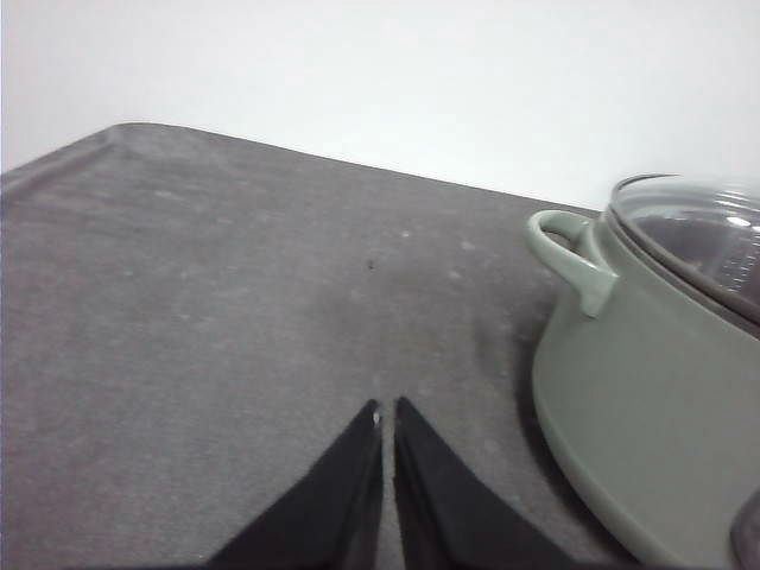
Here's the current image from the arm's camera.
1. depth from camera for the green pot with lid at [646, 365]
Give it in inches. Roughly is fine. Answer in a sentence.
It's roughly 9 in from the lens.
